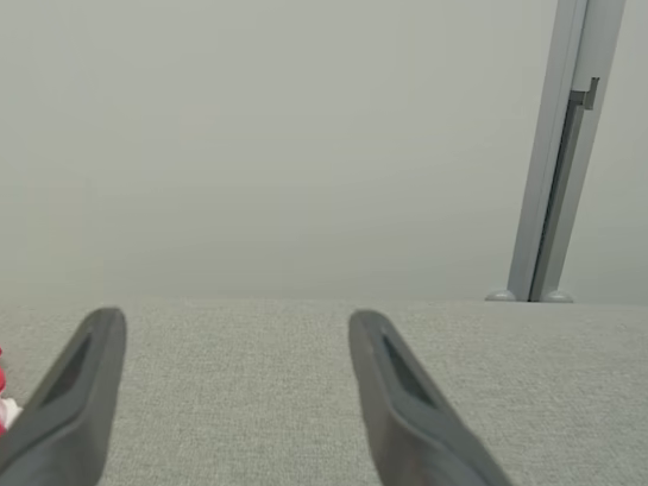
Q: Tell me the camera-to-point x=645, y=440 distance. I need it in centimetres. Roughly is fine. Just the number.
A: 31
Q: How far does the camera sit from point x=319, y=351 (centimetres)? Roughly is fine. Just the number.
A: 39
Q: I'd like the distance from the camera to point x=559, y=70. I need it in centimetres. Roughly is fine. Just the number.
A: 69
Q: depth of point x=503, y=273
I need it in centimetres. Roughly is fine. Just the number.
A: 77
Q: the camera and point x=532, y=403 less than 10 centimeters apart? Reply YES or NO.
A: NO
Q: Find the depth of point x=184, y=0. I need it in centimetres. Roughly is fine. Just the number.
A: 65
